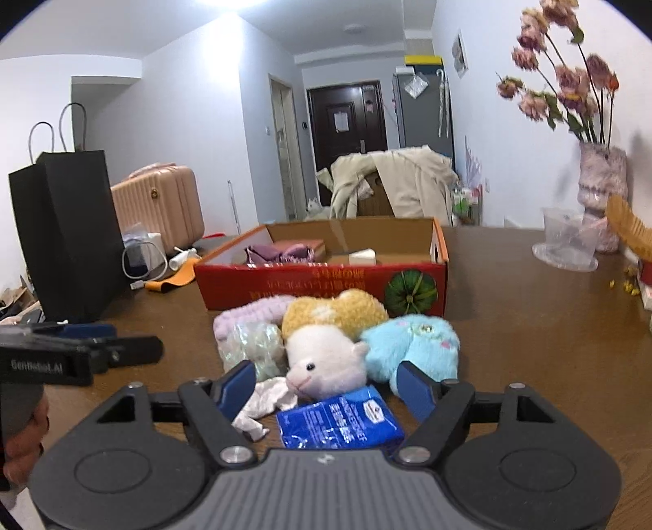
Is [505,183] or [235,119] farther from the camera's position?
[235,119]

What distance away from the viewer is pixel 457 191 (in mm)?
1857

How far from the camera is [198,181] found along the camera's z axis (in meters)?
2.850

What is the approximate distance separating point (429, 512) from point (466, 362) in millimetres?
253

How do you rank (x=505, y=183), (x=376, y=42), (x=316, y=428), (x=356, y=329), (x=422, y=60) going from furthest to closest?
(x=376, y=42)
(x=422, y=60)
(x=505, y=183)
(x=356, y=329)
(x=316, y=428)

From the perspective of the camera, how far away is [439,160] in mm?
1069

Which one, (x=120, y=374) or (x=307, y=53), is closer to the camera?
(x=120, y=374)

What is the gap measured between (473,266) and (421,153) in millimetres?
838

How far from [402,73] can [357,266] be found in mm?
3056

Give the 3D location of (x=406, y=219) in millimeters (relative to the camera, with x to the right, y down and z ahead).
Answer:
(135, -130, 505)

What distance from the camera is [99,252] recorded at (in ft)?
1.612

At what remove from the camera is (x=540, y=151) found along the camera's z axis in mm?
844

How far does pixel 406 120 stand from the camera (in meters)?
2.600

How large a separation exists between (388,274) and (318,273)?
0.255 ft

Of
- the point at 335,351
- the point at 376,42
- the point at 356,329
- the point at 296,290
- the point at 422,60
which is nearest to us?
the point at 335,351

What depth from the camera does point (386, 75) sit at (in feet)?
12.065

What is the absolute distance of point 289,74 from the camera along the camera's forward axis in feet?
11.365

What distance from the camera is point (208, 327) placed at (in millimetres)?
379

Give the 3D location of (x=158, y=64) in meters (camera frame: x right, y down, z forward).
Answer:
(-1.930, -2.612, 2.276)

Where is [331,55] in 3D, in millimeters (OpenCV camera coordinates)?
(49, -3556, 3481)

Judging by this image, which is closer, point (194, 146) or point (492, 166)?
point (492, 166)

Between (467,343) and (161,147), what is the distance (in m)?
3.604

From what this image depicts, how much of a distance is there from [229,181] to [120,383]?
2913mm
